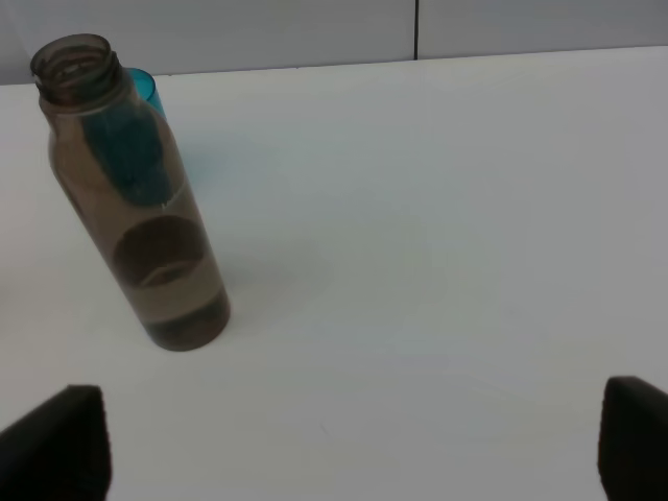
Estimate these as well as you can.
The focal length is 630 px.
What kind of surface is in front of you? It is a smooth, plain white tabletop.
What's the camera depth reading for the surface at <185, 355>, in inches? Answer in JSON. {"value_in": 17.0}
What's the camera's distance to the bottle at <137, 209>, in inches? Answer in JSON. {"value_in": 12.9}
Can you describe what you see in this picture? A translucent brown bottle without a lid, partly filled with liquid, stands in front of a blue cup-like object on a plain white surface, with dark gripper tips at the lower corners of the view.
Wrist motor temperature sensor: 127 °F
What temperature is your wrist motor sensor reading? It is reading 127 °F.
